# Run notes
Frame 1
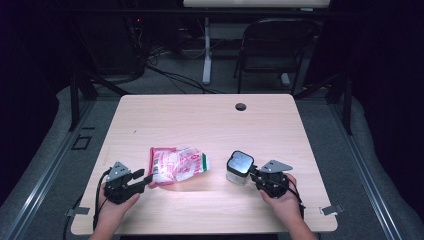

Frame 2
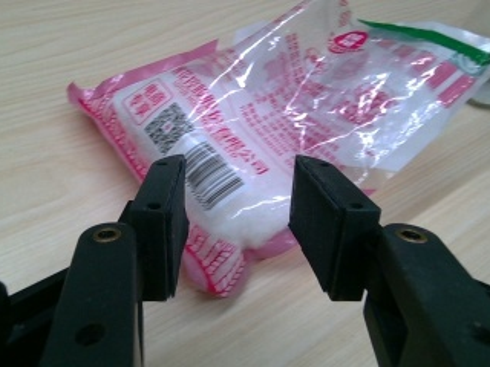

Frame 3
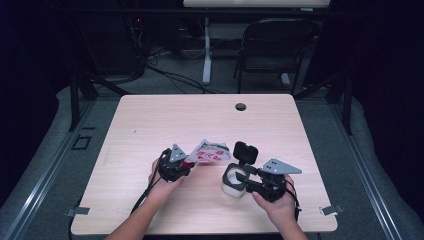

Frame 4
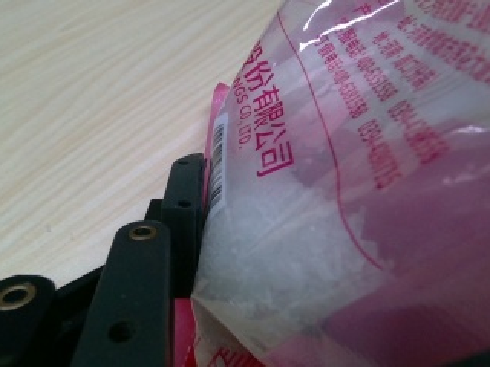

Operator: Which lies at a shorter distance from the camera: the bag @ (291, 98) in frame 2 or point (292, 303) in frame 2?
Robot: point (292, 303) in frame 2
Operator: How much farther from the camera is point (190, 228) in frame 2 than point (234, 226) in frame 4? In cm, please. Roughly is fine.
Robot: 7
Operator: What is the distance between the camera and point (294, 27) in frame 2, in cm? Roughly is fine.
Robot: 20
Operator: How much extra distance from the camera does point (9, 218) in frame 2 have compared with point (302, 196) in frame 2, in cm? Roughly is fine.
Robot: 5
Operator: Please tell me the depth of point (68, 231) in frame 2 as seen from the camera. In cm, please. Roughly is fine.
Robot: 16
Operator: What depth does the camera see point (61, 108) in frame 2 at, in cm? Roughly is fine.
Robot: 20
